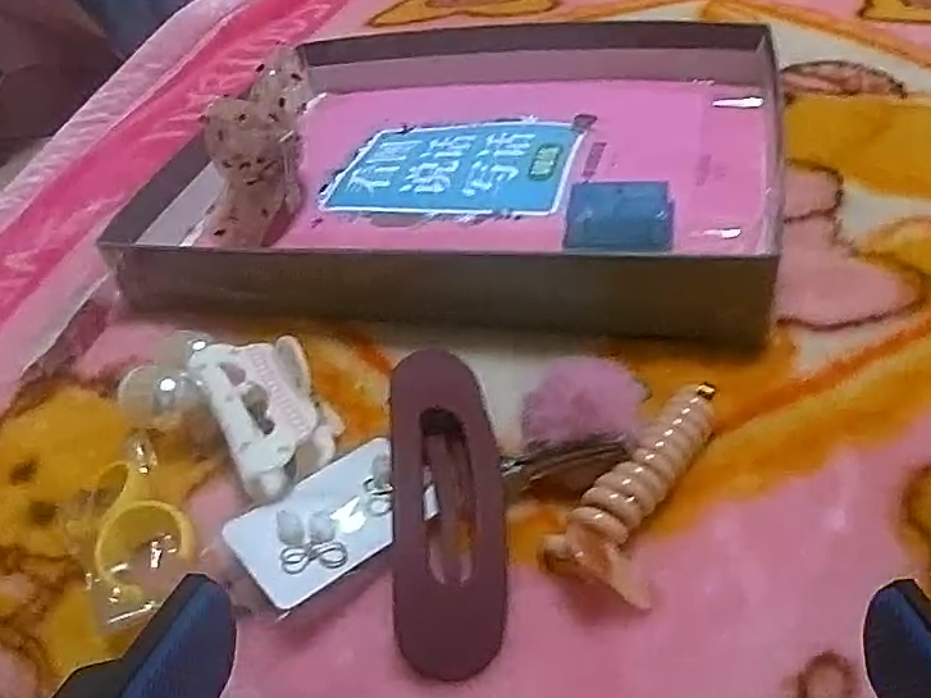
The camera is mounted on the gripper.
I need the width of the maroon oval hair clip. Report lengths in millimeters. Return JSON.
Answer:
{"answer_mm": 32}
If I'm looking through this camera, how far away is the maroon oval hair clip? Report lengths in millimeters. Return JSON.
Answer:
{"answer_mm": 219}
